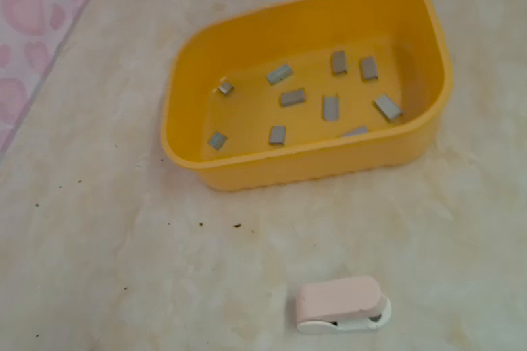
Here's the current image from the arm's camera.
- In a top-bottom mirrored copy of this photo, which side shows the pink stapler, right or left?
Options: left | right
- right
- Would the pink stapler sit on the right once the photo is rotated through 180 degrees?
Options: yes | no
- no
